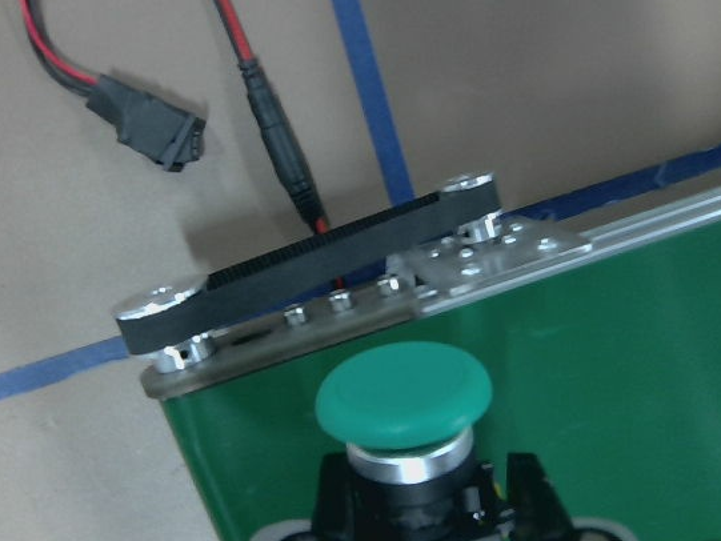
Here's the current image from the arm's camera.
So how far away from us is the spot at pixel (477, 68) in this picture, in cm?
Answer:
23.5
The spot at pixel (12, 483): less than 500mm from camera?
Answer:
yep
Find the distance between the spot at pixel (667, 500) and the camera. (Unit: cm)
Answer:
20.1
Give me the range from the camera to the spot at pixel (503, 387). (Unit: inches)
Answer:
7.3
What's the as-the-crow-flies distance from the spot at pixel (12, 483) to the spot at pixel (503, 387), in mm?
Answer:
196
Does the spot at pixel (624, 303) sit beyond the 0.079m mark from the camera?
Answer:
yep
